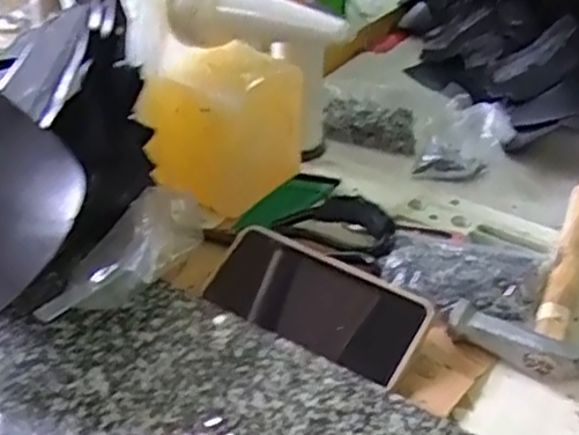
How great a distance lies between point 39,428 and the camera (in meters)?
0.428

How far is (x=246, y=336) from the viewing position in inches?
19.35

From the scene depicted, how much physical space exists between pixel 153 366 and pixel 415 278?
0.200 m

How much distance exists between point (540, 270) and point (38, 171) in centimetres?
37.6

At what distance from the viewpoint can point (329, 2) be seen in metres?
1.064

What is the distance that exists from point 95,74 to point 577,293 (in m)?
0.395

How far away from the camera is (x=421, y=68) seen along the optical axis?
1.001 m

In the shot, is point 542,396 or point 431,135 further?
point 431,135

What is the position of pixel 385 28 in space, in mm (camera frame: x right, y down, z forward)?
(148, -291, 1111)

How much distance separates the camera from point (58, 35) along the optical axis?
21.29 inches

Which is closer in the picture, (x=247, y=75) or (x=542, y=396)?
(x=542, y=396)

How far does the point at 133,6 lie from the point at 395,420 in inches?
15.69

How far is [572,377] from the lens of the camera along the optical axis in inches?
18.42

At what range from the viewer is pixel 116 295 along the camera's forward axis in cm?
52.1

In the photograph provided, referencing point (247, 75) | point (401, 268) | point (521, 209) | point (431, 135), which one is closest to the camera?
point (401, 268)

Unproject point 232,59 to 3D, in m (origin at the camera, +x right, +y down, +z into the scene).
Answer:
(-0.049, -0.137, 0.623)

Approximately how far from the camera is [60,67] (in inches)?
20.64

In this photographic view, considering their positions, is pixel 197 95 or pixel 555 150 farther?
pixel 555 150

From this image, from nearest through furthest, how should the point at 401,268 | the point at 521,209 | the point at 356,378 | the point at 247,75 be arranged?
the point at 356,378
the point at 401,268
the point at 247,75
the point at 521,209

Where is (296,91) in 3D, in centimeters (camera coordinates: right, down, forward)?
(0.6, -11.5, 66.0)

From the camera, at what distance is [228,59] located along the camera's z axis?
0.620 meters

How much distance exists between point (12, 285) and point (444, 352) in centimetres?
29.3

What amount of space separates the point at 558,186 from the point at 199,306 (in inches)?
15.75
